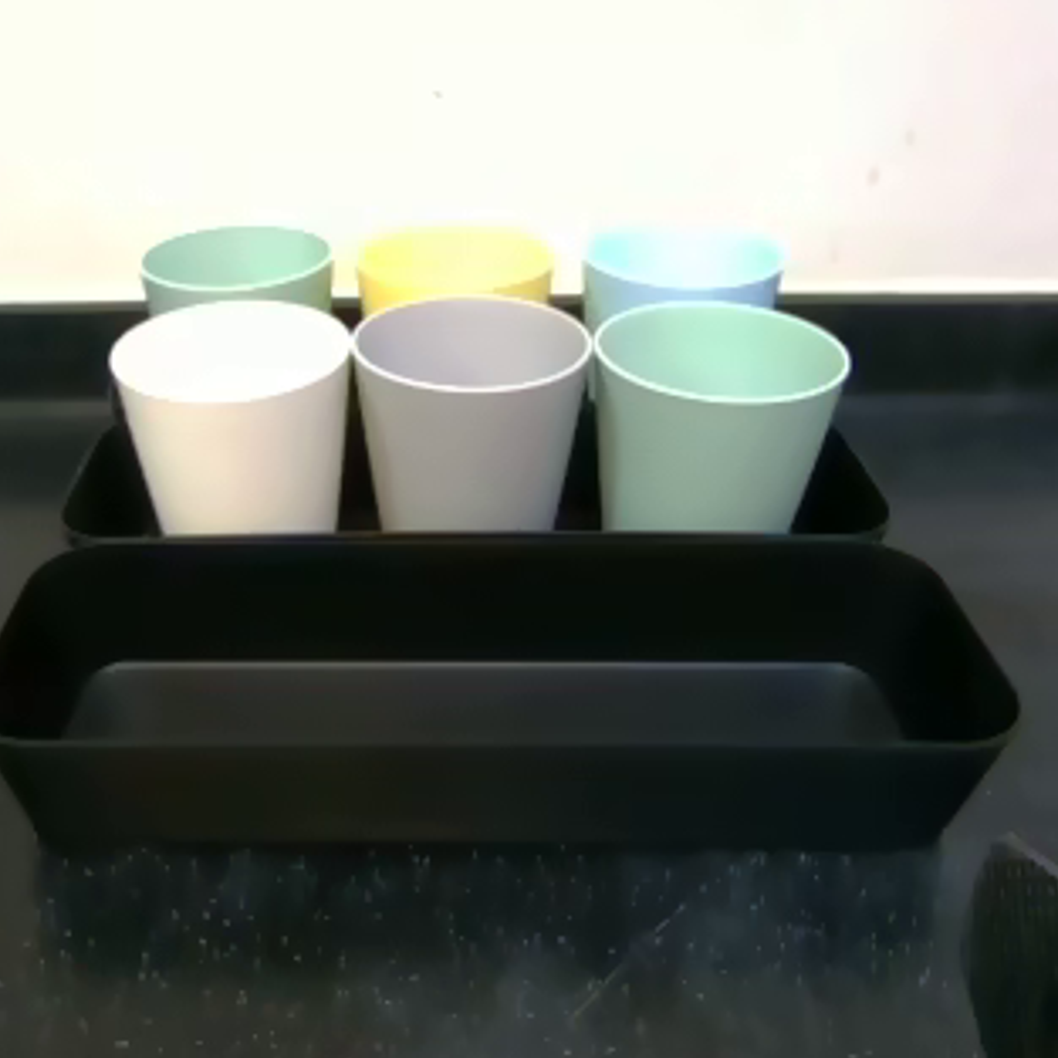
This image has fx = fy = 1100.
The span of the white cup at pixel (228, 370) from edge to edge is 0.068 m.
